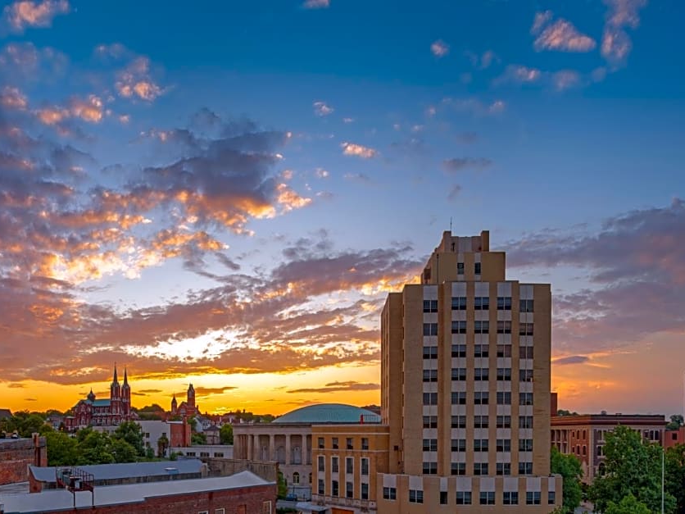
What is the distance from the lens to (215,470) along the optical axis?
3106 inches

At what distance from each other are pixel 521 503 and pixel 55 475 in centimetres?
4634

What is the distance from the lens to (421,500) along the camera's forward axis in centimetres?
7292

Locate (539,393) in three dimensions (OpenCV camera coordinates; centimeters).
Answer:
(2141, 1479, 7478)

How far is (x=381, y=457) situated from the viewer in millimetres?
78864

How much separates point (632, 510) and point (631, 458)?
15.3 meters

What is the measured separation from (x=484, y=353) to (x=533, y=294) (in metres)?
8.48

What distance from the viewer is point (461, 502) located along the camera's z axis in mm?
72229

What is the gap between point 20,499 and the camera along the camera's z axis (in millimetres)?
50368

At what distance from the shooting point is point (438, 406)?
7498 centimetres

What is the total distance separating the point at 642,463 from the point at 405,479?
78.2ft

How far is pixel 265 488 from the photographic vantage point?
6613cm

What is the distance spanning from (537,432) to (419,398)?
12940 millimetres

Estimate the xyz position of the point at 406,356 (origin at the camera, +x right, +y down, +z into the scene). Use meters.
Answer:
(7.09, 11.09, 76.86)

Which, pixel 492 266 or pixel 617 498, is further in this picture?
pixel 492 266

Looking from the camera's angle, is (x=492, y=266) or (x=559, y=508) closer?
(x=559, y=508)

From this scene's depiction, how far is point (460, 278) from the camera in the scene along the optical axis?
3105 inches

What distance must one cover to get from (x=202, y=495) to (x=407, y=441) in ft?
81.2

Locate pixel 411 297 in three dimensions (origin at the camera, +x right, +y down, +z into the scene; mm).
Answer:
(7755, 4515, 77115)

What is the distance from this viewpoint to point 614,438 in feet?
226

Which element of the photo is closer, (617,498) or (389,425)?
(617,498)
